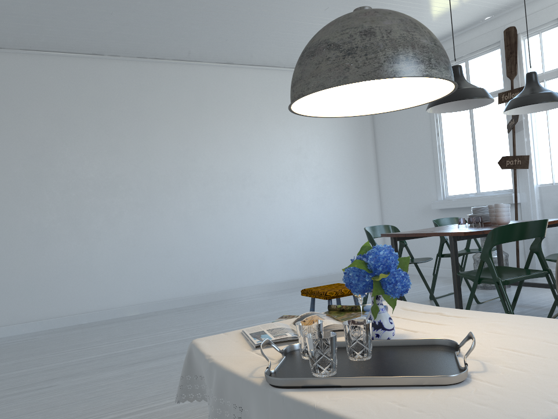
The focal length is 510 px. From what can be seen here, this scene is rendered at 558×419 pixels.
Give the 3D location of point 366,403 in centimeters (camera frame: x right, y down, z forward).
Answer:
(22, 49, 128)

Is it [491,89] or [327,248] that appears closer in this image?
[491,89]

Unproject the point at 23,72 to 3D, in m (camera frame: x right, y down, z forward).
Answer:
(-3.35, -1.80, 6.76)

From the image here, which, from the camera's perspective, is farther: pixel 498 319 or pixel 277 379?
pixel 498 319

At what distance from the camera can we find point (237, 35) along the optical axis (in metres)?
6.94

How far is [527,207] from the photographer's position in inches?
270

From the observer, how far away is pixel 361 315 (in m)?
2.22

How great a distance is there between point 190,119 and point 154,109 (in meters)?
0.56

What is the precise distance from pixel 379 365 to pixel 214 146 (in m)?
6.71

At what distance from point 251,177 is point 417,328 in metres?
6.38

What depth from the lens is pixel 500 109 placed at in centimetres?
720

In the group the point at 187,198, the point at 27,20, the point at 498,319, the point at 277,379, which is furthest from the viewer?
the point at 187,198

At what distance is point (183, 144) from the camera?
25.4ft

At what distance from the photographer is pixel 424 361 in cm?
156

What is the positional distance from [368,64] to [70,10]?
516 centimetres

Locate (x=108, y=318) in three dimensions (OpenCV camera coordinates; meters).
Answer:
(-2.36, 1.51, 7.06)

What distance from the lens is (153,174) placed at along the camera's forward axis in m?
7.51

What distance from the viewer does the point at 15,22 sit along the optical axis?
19.3 feet

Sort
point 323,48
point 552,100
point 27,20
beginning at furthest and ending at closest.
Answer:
point 27,20, point 552,100, point 323,48

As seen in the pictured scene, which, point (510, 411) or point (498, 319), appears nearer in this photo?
point (510, 411)

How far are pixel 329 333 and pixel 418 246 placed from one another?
748cm

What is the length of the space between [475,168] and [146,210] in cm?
486

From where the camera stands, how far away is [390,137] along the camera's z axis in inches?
359
